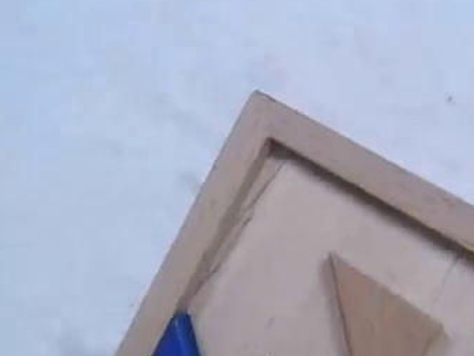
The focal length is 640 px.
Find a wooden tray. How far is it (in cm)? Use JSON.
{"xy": [295, 195], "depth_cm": 17.4}
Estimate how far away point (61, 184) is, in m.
0.188
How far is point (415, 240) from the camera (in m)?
0.168
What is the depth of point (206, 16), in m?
0.180
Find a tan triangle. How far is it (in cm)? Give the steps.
Location: (388, 335)
Endpoints: (347, 343), (439, 324)
Size in the image = sqrt((439 - 347)^2 + (343 - 324)^2) = 94 px
Actual size: about 2.5 cm
Distance from the camera = focal length * actual size / size in the image = 640 * 2.5 / 94 = 17.0 cm
